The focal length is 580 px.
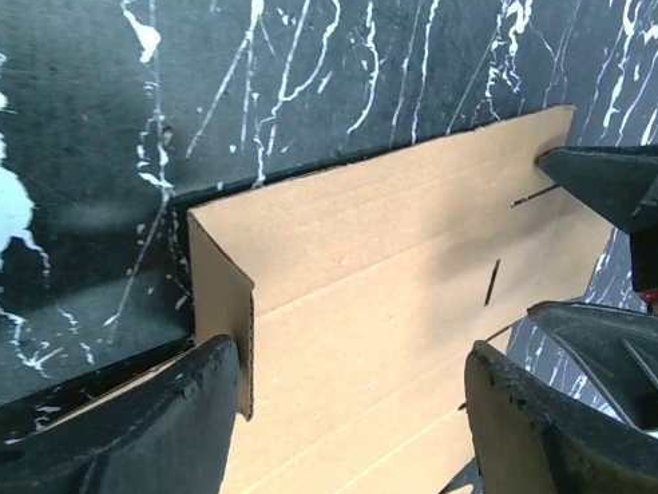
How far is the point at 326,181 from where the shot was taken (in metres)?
0.195

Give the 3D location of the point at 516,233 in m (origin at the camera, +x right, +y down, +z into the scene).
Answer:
(0.101, -0.007, 0.304)

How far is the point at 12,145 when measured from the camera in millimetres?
129

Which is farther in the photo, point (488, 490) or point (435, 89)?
point (435, 89)

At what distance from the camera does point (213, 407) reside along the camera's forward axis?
0.398 feet

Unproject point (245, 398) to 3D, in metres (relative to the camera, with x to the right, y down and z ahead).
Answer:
(-0.023, 0.043, 0.164)

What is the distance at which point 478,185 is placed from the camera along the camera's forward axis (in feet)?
0.843

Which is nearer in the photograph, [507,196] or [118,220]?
[118,220]

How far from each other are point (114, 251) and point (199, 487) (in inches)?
2.79

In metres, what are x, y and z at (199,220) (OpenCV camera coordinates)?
(-0.036, -0.007, 0.167)

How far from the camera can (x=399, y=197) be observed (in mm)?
224

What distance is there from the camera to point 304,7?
161 millimetres

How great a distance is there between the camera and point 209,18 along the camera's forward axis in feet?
0.475

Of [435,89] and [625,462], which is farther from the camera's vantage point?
[435,89]

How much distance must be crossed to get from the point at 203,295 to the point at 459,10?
5.11 inches

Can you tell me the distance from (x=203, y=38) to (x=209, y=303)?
71 mm

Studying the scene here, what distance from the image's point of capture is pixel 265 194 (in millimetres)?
180

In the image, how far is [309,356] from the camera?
0.232 metres

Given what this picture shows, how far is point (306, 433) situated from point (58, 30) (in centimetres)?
18.8

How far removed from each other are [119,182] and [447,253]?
16.0 centimetres

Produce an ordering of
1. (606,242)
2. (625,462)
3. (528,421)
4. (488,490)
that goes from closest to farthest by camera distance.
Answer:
(625,462), (528,421), (488,490), (606,242)

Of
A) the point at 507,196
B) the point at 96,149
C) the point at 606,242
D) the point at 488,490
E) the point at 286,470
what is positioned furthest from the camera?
the point at 606,242

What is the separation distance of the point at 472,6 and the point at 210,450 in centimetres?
17.0
